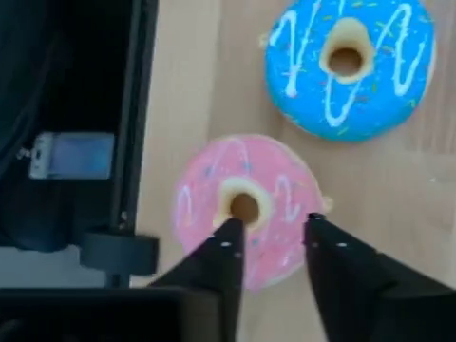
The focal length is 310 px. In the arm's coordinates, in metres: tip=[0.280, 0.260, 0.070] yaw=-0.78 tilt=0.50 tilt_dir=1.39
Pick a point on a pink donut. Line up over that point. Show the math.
Pink donut: pixel (246, 164)
Going straight down, the gripper lands at: (292, 214)
Offset right in the picture ≈ -0.023 m
Offset up in the picture ≈ 0.025 m
Picture right, in the arm's axes = (cos(yaw), sin(yaw)) = (cos(-0.78), sin(-0.78)) = (0.711, -0.703)
Picture up, in the arm's axes = (-sin(yaw), cos(yaw)) = (0.703, 0.711)
Move = offset right * picture right + offset up * picture up = -0.023 * (0.711, -0.703) + 0.025 * (0.703, 0.711) = (0.001, 0.034) m
New position = tip + move = (0.280, 0.260) + (0.001, 0.034) = (0.281, 0.294) m
Distance to move = sqrt(0.001^2 + 0.034^2) = 0.034 m
Lined up to begin with (within 0.02 m)? 0.034 >= 0.02, so no
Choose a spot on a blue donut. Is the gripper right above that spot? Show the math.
Blue donut: pixel (345, 108)
Going straight down, the gripper lands at: (292, 214)
Offset right in the picture ≈ 0.026 m
Offset up in the picture ≈ 0.051 m
Picture right, in the arm's axes = (cos(yaw), sin(yaw)) = (cos(-0.78), sin(-0.78)) = (0.711, -0.703)
Picture up, in the arm's axes = (-sin(yaw), cos(yaw)) = (0.703, 0.711)
Move = offset right * picture right + offset up * picture up = 0.026 * (0.711, -0.703) + 0.051 * (0.703, 0.711) = (0.054, 0.018) m
New position = tip + move = (0.280, 0.260) + (0.054, 0.018) = (0.334, 0.278) m
Distance to move = sqrt(0.054^2 + 0.018^2) = 0.057 m
Lined up (within 0.02 m)? 0.057 >= 0.02, so no
